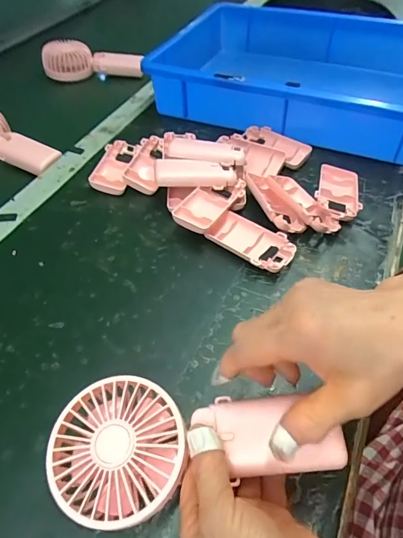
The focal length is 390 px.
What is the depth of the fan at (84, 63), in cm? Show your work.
Edges: (41, 61), (141, 61)
True size ≈ 18.4 cm
Apparent size = 141 - 41 = 100 px
Distance from the camera = focal length * true size / apparent size = 390 * 18.4 / 100 = 71.8 cm
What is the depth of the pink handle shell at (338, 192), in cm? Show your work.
Edges: (338, 167), (338, 220)
True size ≈ 6.2 cm
Apparent size = 220 - 167 = 53 px
Distance from the camera = focal length * true size / apparent size = 390 * 6.2 / 53 = 45.6 cm
